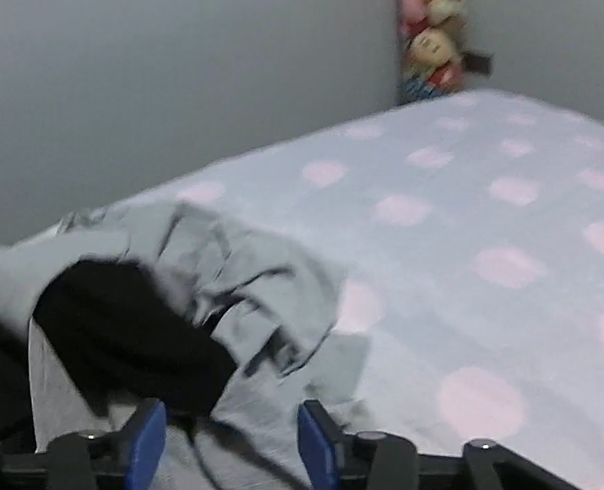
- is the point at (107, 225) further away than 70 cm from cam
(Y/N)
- N.
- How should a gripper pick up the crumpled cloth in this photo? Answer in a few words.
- Pinch a raised fold and lift
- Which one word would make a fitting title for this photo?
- Laundry
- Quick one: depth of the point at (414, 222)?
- 56.0 cm.
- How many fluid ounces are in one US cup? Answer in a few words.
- 8 fluid ounces
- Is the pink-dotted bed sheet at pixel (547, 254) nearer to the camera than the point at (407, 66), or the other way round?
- The pink-dotted bed sheet at pixel (547, 254).
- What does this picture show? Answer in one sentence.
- A robot gripper is in front of crumpled grey and black fabric on a bed with a pink-dotted sheet, with a doll-like toy in the far corner.
